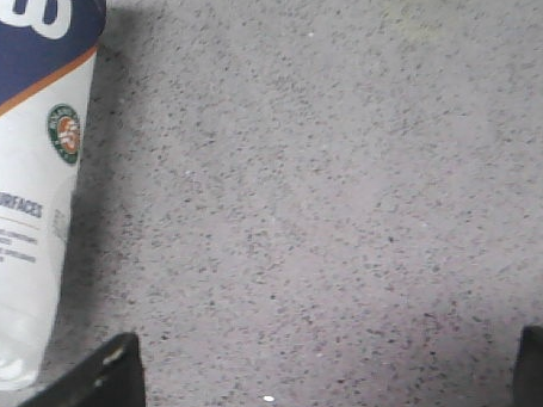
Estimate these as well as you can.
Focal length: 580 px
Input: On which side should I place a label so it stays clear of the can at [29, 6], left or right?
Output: right
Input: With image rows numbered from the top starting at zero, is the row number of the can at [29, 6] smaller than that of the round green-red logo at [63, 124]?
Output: yes
